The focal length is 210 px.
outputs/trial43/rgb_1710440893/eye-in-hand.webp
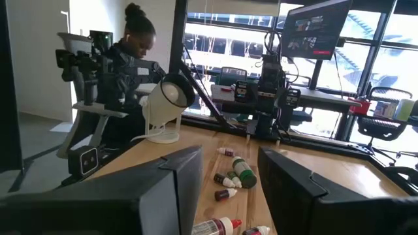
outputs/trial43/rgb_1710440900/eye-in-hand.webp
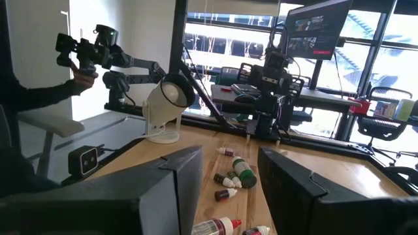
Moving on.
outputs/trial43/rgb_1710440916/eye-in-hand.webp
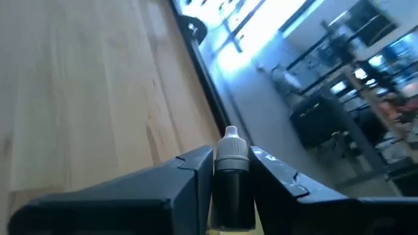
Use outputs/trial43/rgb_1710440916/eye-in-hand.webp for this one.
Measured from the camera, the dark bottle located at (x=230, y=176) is 0.09 meters away.
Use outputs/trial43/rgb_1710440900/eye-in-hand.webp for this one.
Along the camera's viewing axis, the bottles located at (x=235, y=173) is 0.49 meters out.
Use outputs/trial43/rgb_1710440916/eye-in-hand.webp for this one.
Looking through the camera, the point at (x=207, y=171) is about 0.08 meters away.
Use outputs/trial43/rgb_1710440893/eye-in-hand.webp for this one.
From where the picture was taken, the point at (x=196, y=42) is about 3.50 meters away.
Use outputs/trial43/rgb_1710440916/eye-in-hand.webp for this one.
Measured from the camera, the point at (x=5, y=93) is 0.21 meters away.
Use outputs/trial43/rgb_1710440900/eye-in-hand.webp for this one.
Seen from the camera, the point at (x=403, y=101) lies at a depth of 2.02 meters.
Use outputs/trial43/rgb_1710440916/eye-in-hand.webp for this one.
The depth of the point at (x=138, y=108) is 0.31 meters.
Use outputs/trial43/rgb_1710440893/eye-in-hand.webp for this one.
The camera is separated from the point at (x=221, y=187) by 0.45 meters.
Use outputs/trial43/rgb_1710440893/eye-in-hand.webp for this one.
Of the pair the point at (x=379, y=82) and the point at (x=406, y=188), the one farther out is the point at (x=379, y=82).
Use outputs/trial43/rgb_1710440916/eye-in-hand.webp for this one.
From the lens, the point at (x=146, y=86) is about 0.34 meters away.
